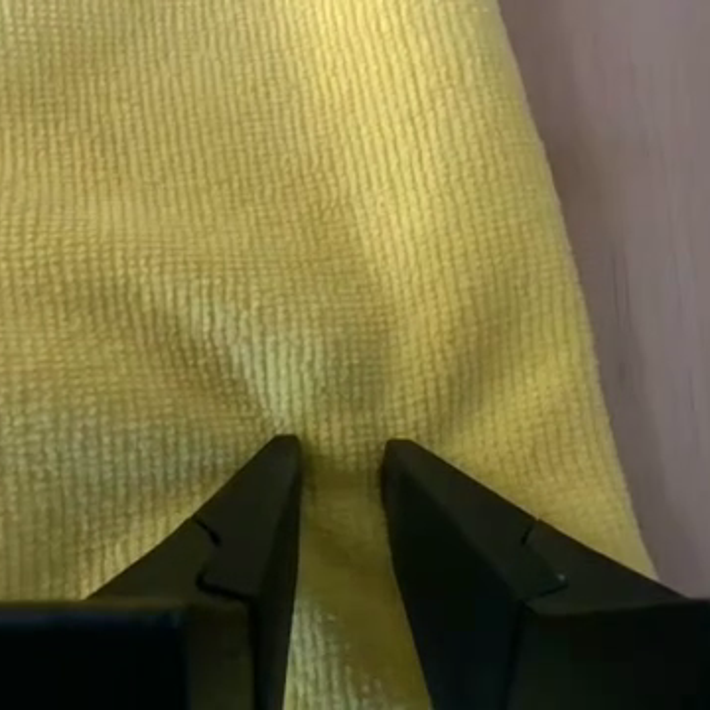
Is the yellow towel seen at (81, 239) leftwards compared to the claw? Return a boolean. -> true
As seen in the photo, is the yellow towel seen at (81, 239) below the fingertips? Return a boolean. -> false
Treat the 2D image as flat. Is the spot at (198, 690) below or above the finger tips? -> below
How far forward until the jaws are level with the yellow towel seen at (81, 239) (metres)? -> 0.013 metres
